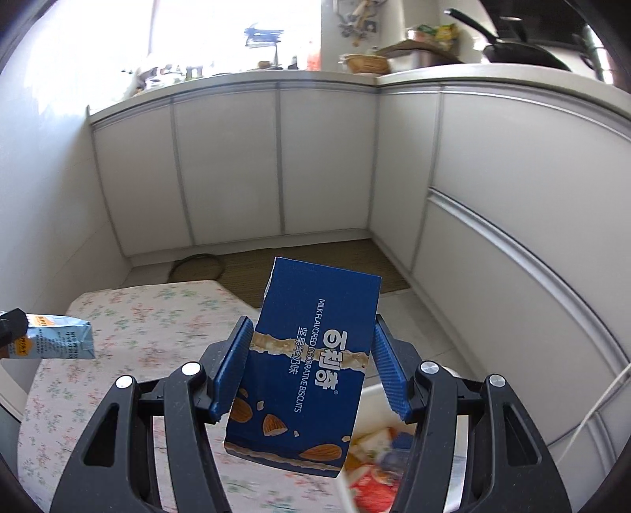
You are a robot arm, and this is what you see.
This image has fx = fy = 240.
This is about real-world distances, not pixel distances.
The Euclidean distance from the point at (411,208) to the point at (374,239) measures 40.7cm.
Along the camera's viewing axis, the point at (385,77) is 66.6cm out.
The straight-line distance between the point at (465,264) and the point at (283,378) is 59.9cm.
Measured from the camera, the point at (435,119) is 52.8cm away.
Seen from the camera, the point at (465,264) lies at a depth of 53.0cm.
Taking depth into account, the point at (385,77) and the point at (362,219) are 63.8cm apart.
